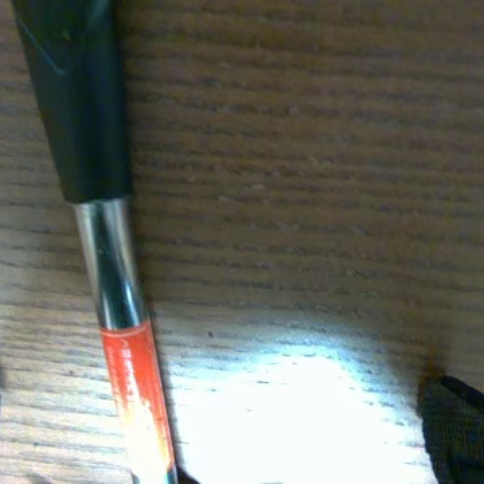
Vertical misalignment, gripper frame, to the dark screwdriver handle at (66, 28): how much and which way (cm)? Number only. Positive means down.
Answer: -7
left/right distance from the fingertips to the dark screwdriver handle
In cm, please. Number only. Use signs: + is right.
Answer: -2
